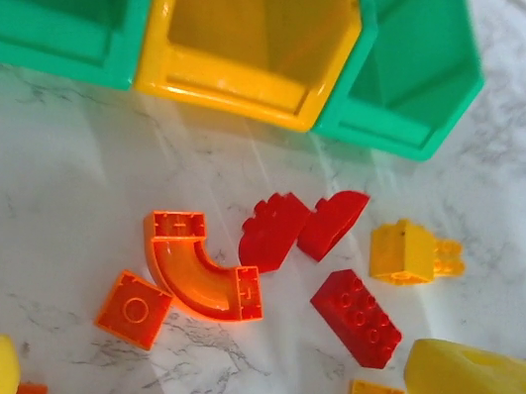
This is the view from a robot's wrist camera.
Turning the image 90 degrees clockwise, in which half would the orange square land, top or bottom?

Top

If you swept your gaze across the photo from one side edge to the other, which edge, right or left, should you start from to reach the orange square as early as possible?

Left

